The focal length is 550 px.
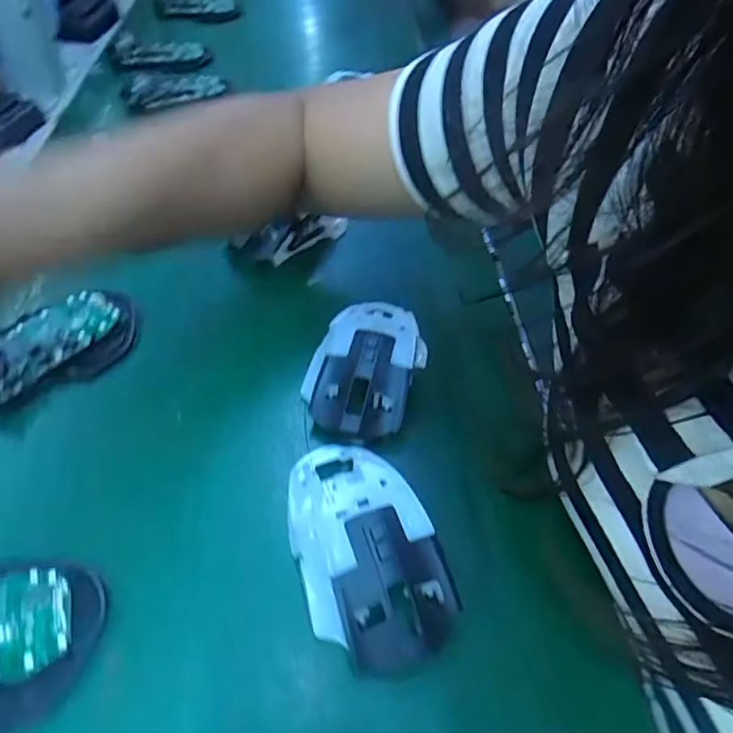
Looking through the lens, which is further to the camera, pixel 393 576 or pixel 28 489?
pixel 28 489

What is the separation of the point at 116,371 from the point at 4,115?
0.342 meters

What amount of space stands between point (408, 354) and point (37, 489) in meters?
0.244

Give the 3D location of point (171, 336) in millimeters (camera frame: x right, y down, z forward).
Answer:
(-134, -20, 382)

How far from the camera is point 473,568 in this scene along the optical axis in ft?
0.965

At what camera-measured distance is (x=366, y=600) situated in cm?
24.7

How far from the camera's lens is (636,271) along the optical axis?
8.77 inches

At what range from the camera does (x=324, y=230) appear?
0.451m

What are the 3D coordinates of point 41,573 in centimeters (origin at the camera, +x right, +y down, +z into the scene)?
(-15.4, 9.8, 26.2)

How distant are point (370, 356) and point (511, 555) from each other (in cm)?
13.3

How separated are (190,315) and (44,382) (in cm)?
10.2

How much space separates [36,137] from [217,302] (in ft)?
1.033

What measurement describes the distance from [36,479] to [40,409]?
43 mm

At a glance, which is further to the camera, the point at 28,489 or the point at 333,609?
the point at 28,489

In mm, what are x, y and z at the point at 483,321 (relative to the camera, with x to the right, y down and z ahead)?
(79, -30, 374)

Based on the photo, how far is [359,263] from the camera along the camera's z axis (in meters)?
0.435

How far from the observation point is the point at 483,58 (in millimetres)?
252

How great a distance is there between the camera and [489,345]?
0.368m

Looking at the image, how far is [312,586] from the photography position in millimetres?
258

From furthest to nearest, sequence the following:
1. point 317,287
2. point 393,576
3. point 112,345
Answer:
point 317,287 → point 112,345 → point 393,576

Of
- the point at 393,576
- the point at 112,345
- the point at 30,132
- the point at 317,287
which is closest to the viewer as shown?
the point at 393,576

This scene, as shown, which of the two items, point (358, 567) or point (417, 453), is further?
point (417, 453)

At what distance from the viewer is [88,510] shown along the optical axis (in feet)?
1.151
